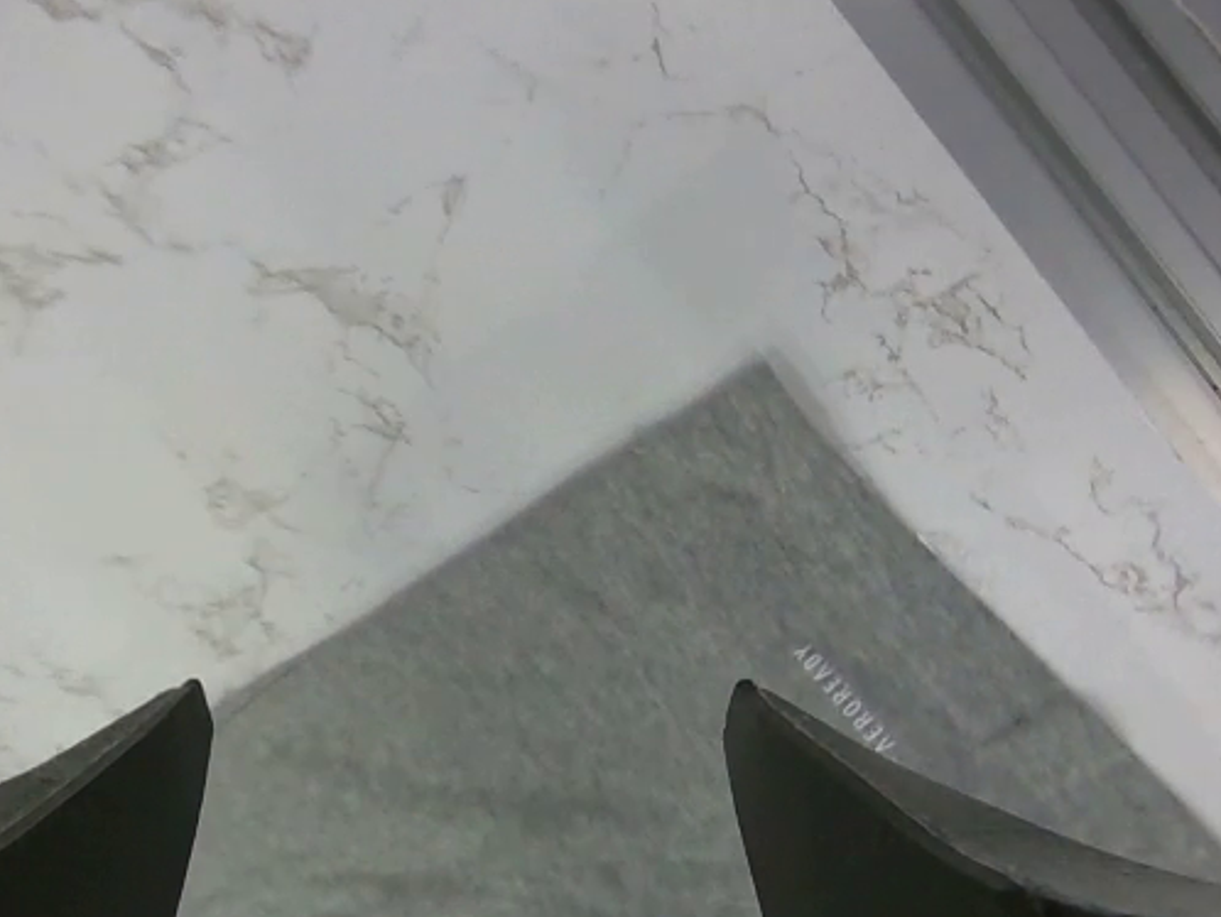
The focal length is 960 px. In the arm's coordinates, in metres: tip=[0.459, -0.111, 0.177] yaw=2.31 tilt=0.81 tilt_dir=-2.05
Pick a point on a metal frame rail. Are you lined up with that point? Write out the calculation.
Metal frame rail: pixel (1143, 214)
Spot straight below the gripper: (639, 594)
Offset right in the picture ≈ 0.130 m
Offset up in the picture ≈ 0.104 m
Picture right, in the arm's axes = (cos(yaw), sin(yaw)) = (cos(2.31), sin(2.31)) = (-0.674, 0.739)
Picture up, in the arm's axes = (-sin(yaw), cos(yaw)) = (-0.739, -0.674)
Move = offset right × picture right + offset up × picture up = 0.130 × (-0.674, 0.739) + 0.104 × (-0.739, -0.674) = (-0.164, 0.026) m
Target = tip + move = (0.459, -0.111) + (-0.164, 0.026) = (0.295, -0.085) m
Distance to move = √((-0.164)² + 0.026²) = 0.166 m
Lined up (within 0.02 m)? 0.166 ≥ 0.02, so no
